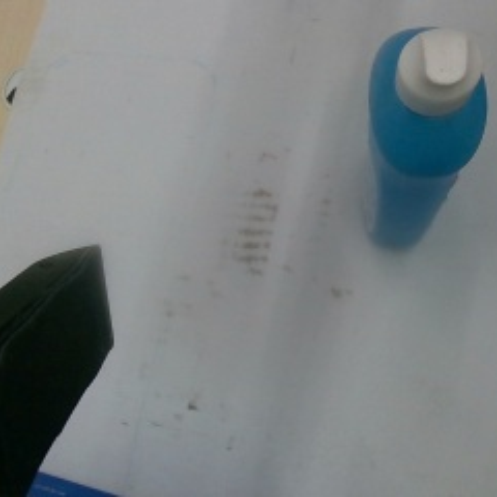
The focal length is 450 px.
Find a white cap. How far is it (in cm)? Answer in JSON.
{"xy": [440, 56], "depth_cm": 16.9}
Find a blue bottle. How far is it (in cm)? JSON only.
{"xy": [427, 94], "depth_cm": 17.7}
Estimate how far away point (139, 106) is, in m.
0.413
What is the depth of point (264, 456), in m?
0.337
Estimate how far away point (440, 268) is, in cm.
34.5
